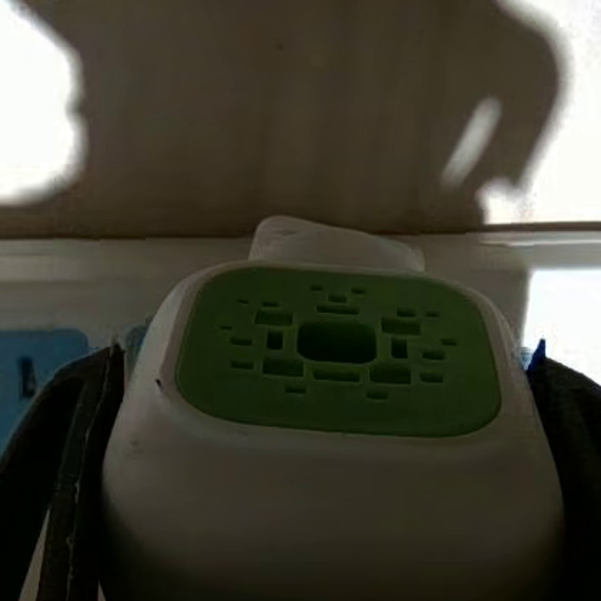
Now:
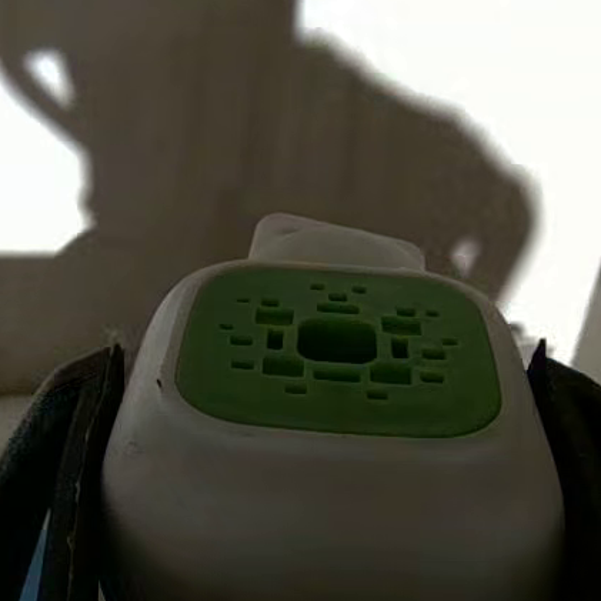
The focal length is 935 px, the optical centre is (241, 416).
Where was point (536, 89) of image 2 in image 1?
out of view
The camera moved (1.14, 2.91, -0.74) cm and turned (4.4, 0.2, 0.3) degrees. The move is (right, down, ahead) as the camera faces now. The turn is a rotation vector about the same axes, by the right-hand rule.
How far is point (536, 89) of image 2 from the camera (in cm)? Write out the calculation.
Same point in image 1: out of view, so can't triangulate
Depth ~ 21.0 cm
